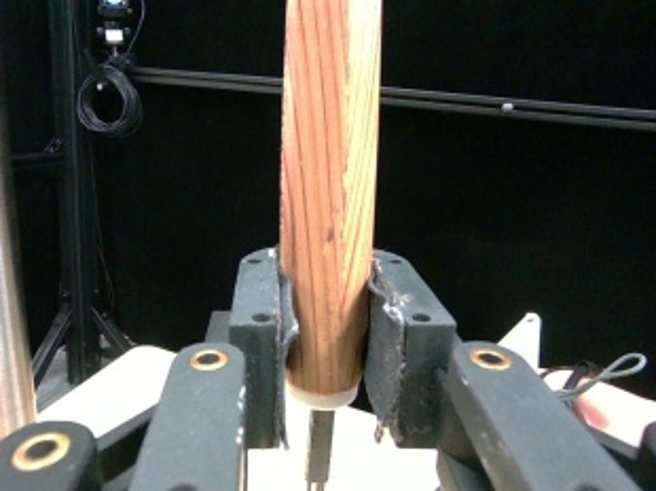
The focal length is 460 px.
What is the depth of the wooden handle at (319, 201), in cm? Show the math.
Physical size ≈ 1.8 cm
Endpoints: (283, 200), (374, 204)
Apparent size = √((374 − 283)² + (204 − 200)²) = 91 px
Distance = focal length × physical size / apparent size = 460 × 1.8 / 91 = 9.1 cm
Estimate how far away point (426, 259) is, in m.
1.098
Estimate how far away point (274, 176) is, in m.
1.142
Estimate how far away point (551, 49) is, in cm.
92.5
